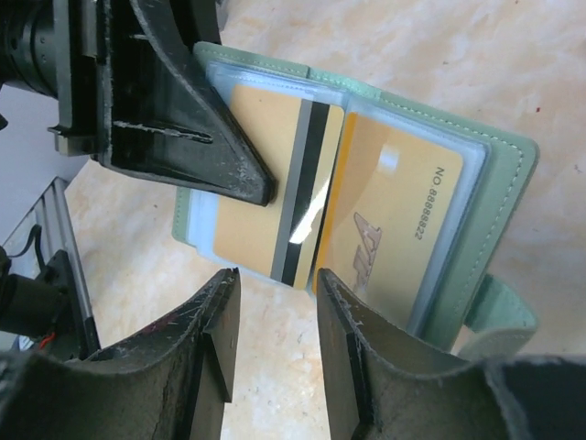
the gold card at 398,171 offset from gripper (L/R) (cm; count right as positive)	4.5
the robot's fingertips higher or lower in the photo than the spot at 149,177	lower
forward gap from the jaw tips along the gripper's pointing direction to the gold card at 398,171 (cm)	2.6
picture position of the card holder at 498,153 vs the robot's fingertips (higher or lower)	higher
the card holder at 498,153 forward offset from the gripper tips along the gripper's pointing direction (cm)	1.7
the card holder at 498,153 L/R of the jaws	right
